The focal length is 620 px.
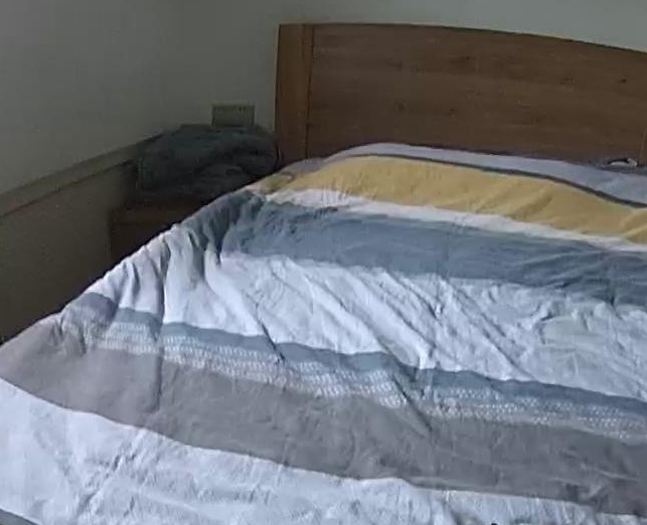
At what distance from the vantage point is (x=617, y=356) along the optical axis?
2.786ft

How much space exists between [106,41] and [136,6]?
174mm

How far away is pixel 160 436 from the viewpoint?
67.3 cm

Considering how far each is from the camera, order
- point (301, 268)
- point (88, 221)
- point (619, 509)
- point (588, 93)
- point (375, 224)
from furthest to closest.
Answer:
point (88, 221) → point (588, 93) → point (375, 224) → point (301, 268) → point (619, 509)

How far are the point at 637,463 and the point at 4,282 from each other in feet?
5.283

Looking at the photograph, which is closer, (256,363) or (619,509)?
(619,509)

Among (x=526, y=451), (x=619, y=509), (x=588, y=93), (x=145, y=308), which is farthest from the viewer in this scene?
(x=588, y=93)

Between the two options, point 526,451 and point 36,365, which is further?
point 36,365

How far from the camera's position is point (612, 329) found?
0.938 metres

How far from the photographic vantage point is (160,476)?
60.9cm

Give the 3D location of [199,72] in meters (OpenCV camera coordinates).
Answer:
(-0.478, -0.704, 2.189)

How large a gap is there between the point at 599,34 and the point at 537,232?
83.0 cm

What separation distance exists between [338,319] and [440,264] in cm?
31.8

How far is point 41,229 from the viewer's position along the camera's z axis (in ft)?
5.603

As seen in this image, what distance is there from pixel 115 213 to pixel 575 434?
173.0 cm

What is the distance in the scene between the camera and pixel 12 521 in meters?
0.531

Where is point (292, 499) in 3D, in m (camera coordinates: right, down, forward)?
(-0.037, 0.227, 0.575)

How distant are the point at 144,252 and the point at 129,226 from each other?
90.4 centimetres

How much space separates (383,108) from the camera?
6.493ft

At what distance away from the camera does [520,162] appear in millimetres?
1628

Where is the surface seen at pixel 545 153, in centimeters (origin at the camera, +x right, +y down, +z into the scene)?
(67.6, -36.3, 184.7)

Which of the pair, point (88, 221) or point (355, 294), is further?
point (88, 221)

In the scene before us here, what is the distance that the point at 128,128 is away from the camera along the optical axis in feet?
6.672
